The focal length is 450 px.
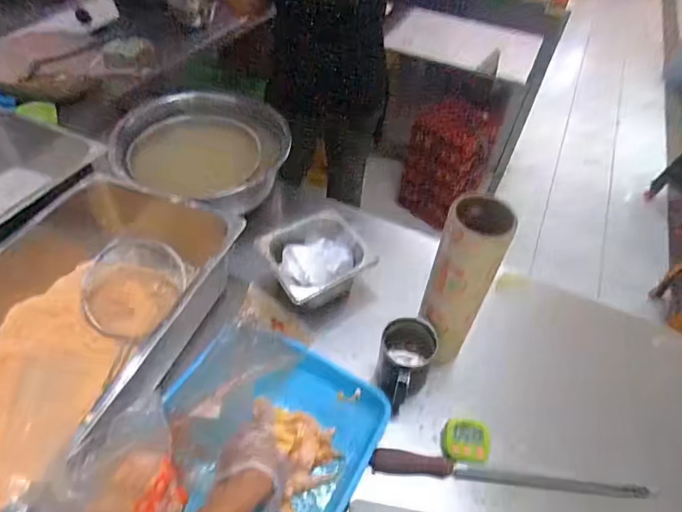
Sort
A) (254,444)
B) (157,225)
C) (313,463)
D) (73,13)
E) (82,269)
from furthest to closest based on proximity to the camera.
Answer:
(73,13) → (157,225) → (82,269) → (313,463) → (254,444)

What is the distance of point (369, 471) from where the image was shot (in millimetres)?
669

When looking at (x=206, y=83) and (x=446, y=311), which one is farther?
(x=206, y=83)

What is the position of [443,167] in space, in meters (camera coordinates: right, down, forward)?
(0.432, -0.372, 1.905)

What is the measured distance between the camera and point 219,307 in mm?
842

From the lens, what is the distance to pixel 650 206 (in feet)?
7.640

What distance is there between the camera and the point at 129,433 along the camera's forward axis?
0.536 metres

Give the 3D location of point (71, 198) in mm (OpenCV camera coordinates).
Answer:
(-475, -102, 797)

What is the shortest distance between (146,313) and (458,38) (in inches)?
83.44

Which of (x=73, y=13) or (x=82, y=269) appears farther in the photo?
(x=73, y=13)

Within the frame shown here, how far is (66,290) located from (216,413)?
1.178 ft

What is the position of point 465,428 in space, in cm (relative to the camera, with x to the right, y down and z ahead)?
(19.4, 27.0, 70.7)

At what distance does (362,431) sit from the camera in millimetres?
698

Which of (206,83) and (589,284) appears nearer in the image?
(206,83)

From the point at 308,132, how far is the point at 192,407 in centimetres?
115.2

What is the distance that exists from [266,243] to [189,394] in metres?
0.285

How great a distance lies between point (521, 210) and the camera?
88.15 inches

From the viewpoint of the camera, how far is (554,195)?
235.3cm

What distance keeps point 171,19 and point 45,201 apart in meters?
1.065

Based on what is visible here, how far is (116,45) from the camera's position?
1.347m

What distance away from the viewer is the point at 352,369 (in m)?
0.771

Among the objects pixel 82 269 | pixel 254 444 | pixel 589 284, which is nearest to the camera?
pixel 254 444

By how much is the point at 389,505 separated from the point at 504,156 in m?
1.845
